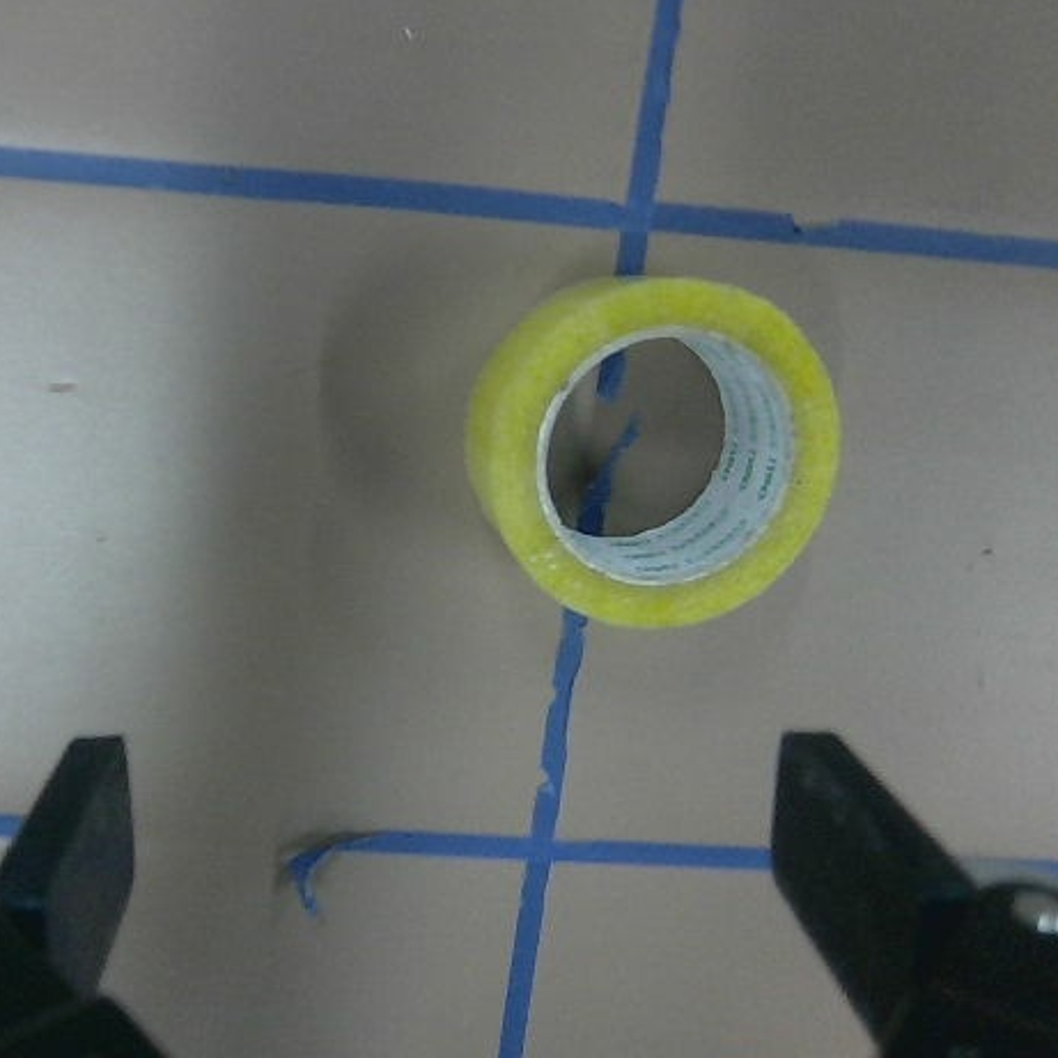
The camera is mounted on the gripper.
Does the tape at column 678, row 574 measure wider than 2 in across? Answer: yes
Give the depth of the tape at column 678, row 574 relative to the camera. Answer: 14.5 in
